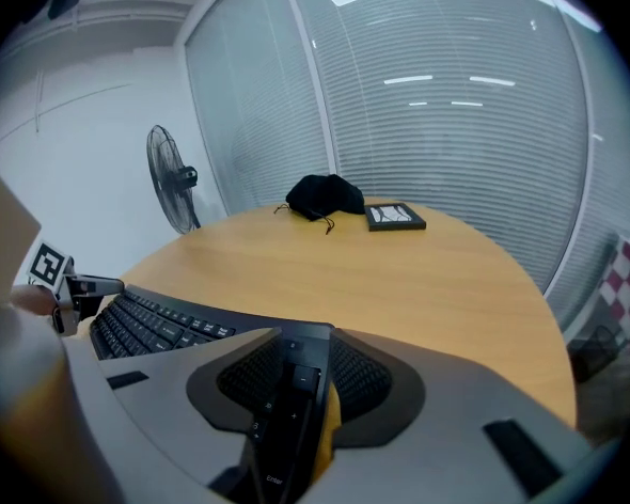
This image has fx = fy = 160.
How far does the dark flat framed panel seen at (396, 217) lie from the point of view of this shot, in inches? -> ~12.1 in
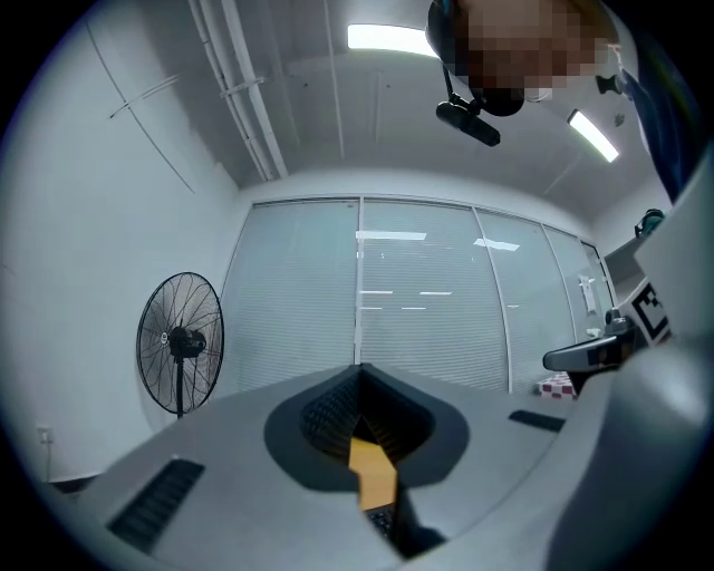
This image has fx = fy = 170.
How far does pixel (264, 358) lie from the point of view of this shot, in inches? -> ~37.5 in
